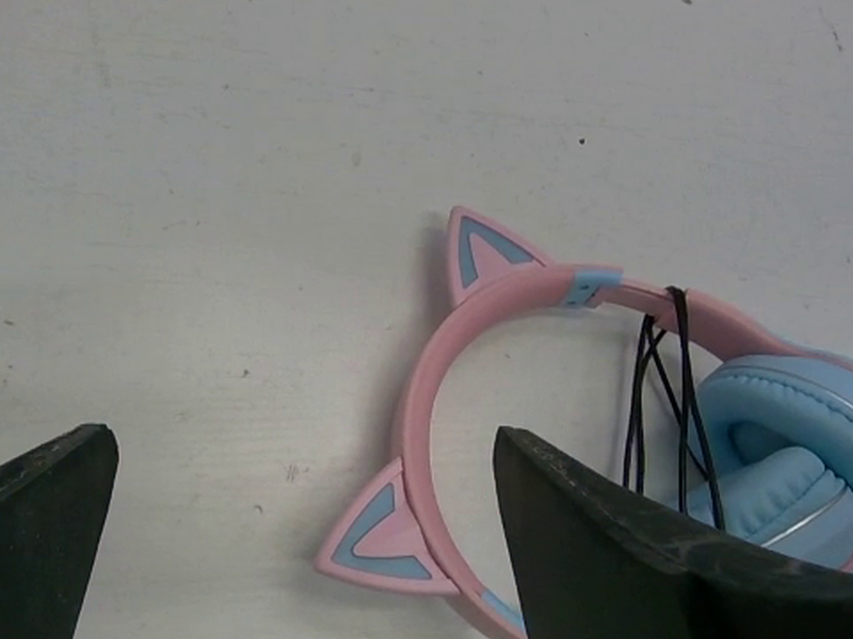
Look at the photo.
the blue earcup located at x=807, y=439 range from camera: 265 millimeters.
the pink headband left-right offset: Right by 30 millimeters.
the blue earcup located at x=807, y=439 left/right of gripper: Right.
